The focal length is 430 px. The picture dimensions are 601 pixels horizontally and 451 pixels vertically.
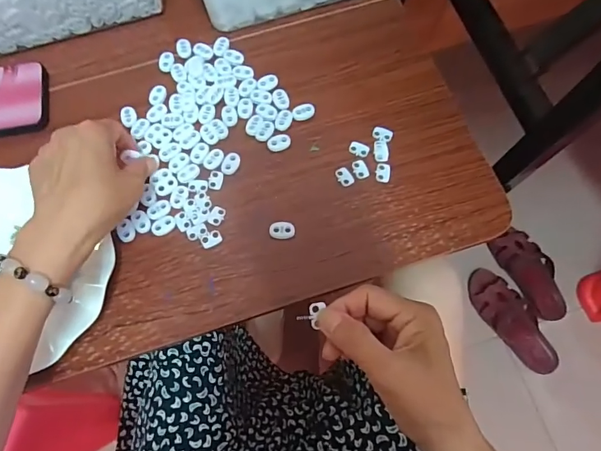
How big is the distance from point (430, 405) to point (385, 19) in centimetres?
40.7

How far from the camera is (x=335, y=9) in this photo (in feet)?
1.60

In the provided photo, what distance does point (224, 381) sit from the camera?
484mm

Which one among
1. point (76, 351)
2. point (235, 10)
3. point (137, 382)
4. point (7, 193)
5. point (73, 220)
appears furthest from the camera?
point (137, 382)

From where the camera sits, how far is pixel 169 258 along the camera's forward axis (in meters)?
0.38

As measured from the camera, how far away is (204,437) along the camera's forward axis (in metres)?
0.44

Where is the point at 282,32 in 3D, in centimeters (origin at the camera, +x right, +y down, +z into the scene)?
(-2.0, -21.2, 47.4)

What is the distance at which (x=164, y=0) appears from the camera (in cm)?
47.8

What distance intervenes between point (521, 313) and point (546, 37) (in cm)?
57.8

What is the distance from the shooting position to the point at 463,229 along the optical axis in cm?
40.6

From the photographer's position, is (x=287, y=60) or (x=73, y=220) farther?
(x=287, y=60)

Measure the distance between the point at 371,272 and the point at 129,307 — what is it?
0.710ft

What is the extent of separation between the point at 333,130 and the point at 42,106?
0.969 feet

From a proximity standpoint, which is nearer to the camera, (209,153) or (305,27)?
(209,153)

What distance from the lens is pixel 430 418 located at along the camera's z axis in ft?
0.91

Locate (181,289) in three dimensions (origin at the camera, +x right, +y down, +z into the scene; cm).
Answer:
(-10.6, 5.7, 37.5)

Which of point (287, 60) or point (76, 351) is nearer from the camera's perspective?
point (76, 351)

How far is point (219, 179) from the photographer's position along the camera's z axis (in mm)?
407

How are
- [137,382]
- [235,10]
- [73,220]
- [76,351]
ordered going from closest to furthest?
[73,220] → [76,351] → [235,10] → [137,382]

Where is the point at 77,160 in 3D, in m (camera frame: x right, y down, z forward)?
(-0.167, -0.048, 0.309)

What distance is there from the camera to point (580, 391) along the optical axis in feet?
3.15

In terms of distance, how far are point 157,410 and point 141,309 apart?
15.0 centimetres

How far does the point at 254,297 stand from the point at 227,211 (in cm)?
8.4
